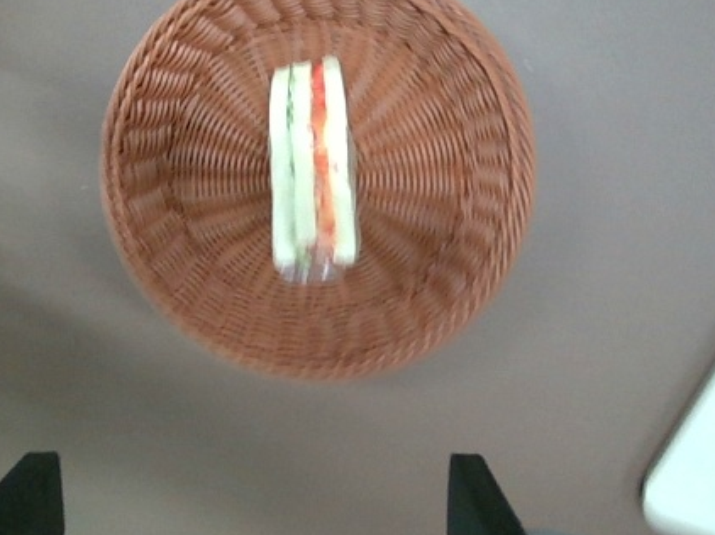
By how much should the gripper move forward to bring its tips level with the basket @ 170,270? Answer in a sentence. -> The forward distance from the fingertips along the gripper's pointing direction to the basket @ 170,270 is 33.2 centimeters.
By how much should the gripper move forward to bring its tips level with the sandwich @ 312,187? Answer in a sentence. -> The forward distance from the fingertips along the gripper's pointing direction to the sandwich @ 312,187 is 24.6 centimeters.
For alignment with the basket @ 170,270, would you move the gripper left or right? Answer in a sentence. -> Relative to my fingers, the basket @ 170,270 is on my left.
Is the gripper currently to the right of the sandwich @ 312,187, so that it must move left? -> No
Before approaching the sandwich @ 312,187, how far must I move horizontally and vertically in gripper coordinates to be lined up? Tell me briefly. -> You'd move 1.5 centimeters right and 5.2 centimeters up.
